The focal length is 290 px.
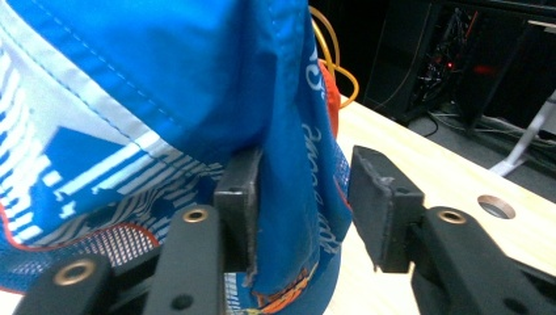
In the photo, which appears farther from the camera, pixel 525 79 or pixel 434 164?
pixel 525 79

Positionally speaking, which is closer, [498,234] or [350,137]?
[498,234]

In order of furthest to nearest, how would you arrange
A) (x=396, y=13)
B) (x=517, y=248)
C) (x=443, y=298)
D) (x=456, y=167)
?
(x=396, y=13), (x=456, y=167), (x=517, y=248), (x=443, y=298)

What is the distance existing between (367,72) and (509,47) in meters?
0.639

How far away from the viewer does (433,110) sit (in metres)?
1.996

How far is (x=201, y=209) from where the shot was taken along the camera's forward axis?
0.072 meters

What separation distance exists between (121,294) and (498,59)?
183.8 centimetres

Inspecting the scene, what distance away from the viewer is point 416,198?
72 mm

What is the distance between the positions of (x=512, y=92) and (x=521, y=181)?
612 mm

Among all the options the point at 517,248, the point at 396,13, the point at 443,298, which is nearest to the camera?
the point at 443,298

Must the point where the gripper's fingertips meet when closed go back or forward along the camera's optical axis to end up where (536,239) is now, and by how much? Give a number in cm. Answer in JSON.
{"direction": "forward", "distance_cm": 26.5}

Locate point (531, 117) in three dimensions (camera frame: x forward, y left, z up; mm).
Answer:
(1693, -1521, 237)

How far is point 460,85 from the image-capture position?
186.9cm

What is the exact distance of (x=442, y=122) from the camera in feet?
6.208

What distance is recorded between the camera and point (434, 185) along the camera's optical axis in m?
0.456

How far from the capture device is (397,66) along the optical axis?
1.483 metres

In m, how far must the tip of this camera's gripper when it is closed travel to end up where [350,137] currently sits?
0.471

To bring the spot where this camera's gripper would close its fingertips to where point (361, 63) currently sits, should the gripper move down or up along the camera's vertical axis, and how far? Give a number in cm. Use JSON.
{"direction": "up", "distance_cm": 52.0}

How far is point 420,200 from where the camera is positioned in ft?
0.236

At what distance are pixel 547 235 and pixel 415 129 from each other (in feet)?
5.058

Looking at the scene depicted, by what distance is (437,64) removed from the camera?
1823 millimetres

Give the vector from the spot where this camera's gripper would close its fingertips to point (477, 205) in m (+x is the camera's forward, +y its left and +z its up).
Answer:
(0.312, -0.292, -0.066)

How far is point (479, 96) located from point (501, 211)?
1431mm

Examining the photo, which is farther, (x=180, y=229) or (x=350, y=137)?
(x=350, y=137)

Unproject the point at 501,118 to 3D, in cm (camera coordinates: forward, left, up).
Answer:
(182.1, -144.3, 24.7)

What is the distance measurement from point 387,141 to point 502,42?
135.4 cm

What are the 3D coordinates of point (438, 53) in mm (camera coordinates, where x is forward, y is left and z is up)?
(1810, -1031, 665)
